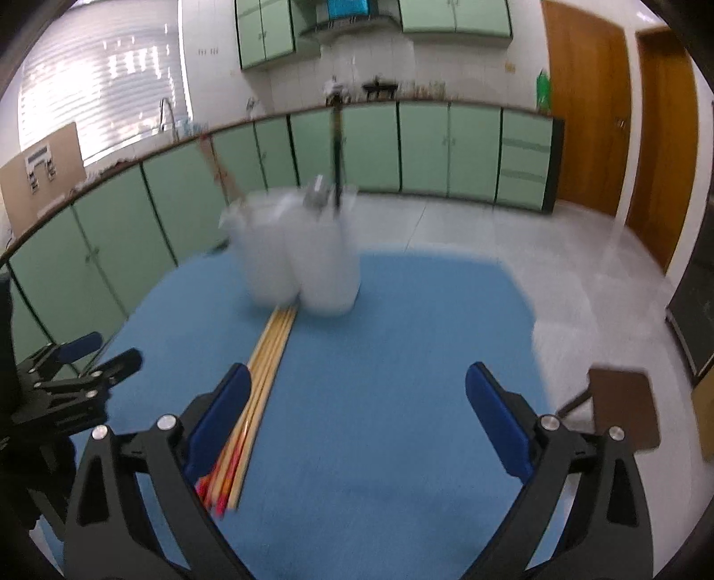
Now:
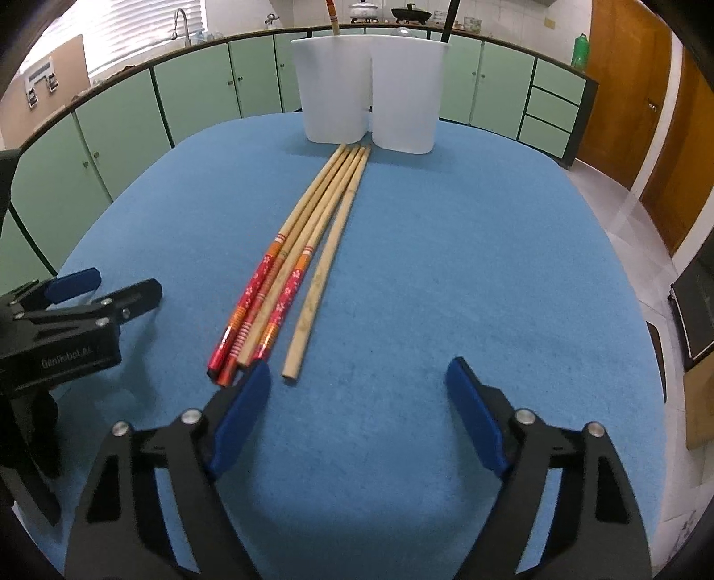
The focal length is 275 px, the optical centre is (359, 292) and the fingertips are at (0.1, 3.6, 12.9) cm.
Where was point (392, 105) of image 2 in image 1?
[307, 279]
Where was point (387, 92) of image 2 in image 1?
[301, 269]
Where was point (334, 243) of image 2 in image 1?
[257, 423]
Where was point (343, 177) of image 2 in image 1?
[270, 356]
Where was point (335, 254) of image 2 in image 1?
[256, 433]
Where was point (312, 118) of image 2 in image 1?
[250, 286]
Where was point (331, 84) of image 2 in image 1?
[255, 260]
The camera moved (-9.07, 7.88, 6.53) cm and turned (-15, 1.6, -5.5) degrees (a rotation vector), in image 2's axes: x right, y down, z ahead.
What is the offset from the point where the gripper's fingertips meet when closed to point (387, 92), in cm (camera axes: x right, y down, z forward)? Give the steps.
In image 1: (301, 269)
Lens distortion: too large to triangulate
Depth by eye ≈ 20.5 cm
Right of the camera ≈ 2.6 cm
Down from the camera ≈ -18.7 cm
From the fingertips = (right, down, depth) - fingertips = (2.6, -18.7, 20.5) - (0.1, 3.6, 12.9) = (2.5, -22.3, 7.6) cm
Between the fingers? no
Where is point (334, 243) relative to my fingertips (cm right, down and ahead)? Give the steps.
In image 1: (257, 423)
Lens distortion: too large to triangulate
Depth by eye ≈ 16.5 cm
Right of the camera = (x - centre x) * depth / focal length = (334 - 359) * 16.5 / 275 = -1.5 cm
Down from the camera = (y - centre y) * depth / focal length = (243 - 292) * 16.5 / 275 = -2.9 cm
From the fingertips = (right, down, depth) - fingertips = (-1.5, -2.9, 16.5) - (0.1, 3.6, 12.9) = (-1.6, -6.5, 3.6) cm
Between the fingers? no
